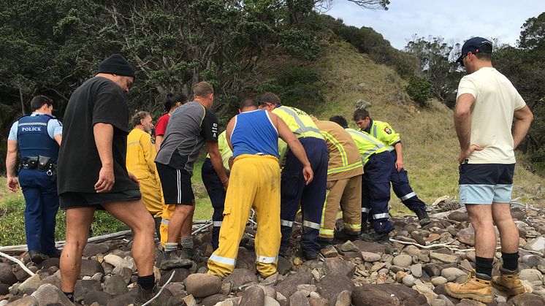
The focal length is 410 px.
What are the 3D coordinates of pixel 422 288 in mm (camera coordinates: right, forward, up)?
(1369, 3758, -1239)

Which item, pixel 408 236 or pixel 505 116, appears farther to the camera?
pixel 408 236

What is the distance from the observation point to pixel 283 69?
26.0m

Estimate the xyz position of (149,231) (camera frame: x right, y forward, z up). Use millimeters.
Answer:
(-939, 3143, -596)

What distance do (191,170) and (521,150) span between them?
28679 millimetres

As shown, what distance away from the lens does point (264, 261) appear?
3873mm

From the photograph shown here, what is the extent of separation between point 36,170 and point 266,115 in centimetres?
249

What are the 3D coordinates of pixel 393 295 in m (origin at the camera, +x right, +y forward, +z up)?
(0.97, 3.29, -1.14)

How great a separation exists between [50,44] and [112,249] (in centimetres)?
2083

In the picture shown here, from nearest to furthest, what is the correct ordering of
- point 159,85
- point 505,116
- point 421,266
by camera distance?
point 505,116 < point 421,266 < point 159,85

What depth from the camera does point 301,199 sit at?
15.4 feet

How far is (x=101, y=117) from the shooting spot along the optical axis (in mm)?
2963

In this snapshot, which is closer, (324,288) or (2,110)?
(324,288)

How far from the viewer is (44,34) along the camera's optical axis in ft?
74.0

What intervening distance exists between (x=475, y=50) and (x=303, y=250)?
2.59 meters

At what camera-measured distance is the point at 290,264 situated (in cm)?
421

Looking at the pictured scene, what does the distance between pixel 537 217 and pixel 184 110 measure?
6.33 metres

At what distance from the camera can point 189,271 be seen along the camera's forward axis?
393cm

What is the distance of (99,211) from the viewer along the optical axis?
579 centimetres

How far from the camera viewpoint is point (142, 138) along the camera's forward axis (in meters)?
5.17

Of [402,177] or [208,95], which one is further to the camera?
[402,177]

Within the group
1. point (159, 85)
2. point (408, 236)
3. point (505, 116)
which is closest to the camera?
point (505, 116)

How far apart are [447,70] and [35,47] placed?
3332 cm
